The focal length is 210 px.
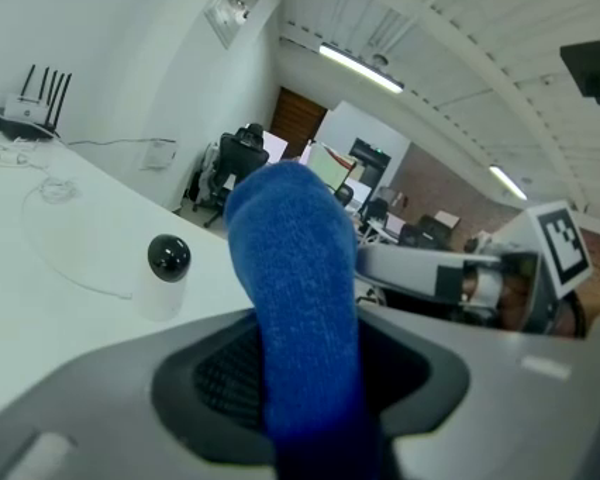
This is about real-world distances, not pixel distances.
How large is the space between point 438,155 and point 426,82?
1.689m

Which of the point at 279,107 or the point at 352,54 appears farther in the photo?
the point at 279,107

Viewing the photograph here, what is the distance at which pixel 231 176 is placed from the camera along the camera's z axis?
196.2 centimetres

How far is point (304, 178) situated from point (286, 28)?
3.747 meters

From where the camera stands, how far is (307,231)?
86 millimetres

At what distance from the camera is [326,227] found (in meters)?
0.089

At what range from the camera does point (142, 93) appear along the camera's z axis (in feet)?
2.590

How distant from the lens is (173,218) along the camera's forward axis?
503mm

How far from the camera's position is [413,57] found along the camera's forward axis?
5.953ft

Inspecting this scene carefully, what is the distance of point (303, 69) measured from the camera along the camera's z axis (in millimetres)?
2809

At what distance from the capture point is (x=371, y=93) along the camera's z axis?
9.615ft

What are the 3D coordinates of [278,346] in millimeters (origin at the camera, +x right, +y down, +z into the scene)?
(-8, 41, 79)

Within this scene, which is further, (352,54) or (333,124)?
(333,124)

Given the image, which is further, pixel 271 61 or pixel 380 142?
pixel 380 142

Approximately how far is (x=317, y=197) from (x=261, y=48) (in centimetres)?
306.4

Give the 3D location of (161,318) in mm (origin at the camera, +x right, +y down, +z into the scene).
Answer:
(-184, 112, 255)

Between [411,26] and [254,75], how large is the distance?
203.8 centimetres

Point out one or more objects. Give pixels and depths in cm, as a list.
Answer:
- cloth (296, 269): 8.1 cm
